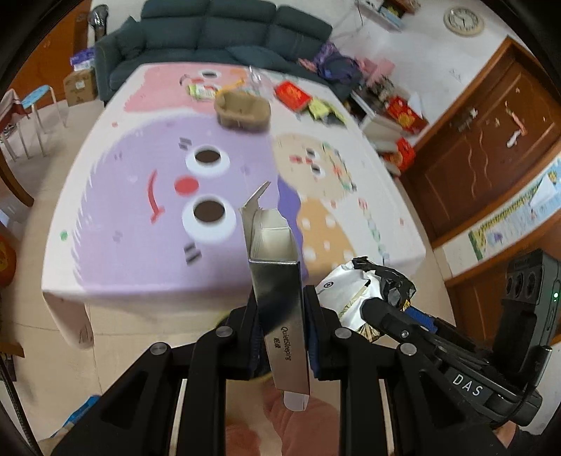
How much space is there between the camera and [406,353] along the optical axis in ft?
0.20

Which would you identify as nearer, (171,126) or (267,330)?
(267,330)

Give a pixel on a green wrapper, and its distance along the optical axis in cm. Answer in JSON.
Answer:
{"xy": [201, 91], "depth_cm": 34.8}

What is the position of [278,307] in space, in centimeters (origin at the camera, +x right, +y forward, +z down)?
(-0.1, 8.5, 2.8)

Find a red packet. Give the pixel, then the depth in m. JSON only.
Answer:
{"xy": [292, 93], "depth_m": 0.420}

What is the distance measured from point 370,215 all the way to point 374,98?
202.9cm

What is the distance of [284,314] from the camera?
0.09m

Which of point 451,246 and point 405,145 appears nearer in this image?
point 451,246

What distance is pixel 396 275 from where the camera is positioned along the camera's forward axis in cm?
14.6

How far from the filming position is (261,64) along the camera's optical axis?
1.06m

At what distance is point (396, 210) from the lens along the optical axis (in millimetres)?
399

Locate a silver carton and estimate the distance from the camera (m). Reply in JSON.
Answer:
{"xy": [276, 280], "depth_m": 0.080}

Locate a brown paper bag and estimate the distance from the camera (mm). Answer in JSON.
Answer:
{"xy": [242, 108], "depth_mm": 363}

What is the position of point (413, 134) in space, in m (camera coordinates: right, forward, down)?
(1.255, 1.569, -0.967)

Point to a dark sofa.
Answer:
[217,31]

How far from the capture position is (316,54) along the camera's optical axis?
1475 mm

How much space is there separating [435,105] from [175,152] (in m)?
2.16

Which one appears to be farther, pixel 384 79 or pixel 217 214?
pixel 384 79

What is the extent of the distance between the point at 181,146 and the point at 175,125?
65 mm

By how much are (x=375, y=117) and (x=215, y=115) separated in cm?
156.6

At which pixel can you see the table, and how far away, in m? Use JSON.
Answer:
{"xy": [105, 196], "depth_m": 0.211}

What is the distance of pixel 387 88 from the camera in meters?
1.62

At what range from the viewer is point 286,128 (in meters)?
0.40
